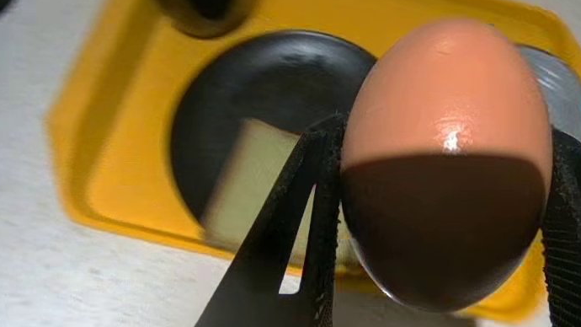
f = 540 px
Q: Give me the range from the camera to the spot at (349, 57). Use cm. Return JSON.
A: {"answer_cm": 44.9}
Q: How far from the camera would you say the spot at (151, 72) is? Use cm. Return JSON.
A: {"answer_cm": 48.2}
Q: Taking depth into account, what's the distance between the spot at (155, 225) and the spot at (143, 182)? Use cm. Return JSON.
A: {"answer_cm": 3.6}
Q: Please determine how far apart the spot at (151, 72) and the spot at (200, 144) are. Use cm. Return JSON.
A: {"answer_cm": 8.6}
